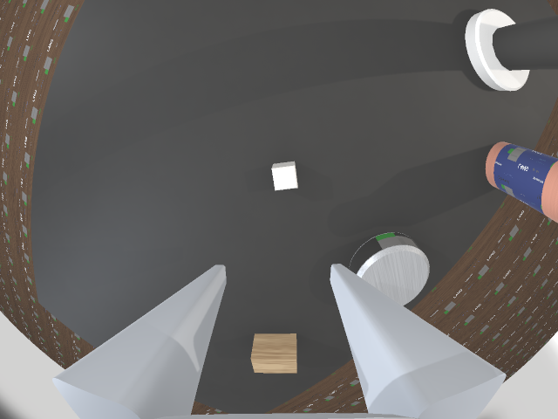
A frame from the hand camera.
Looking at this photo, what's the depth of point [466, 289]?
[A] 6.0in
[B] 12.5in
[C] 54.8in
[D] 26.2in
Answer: C
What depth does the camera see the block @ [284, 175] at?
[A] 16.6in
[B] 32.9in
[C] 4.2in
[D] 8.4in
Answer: D
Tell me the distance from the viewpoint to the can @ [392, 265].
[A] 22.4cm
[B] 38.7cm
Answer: A
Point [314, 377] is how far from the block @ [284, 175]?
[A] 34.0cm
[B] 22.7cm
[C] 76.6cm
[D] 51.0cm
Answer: A
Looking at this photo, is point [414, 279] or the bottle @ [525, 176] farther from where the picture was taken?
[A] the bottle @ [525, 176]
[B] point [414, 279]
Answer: B
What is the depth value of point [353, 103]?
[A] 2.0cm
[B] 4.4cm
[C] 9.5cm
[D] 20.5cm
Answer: D
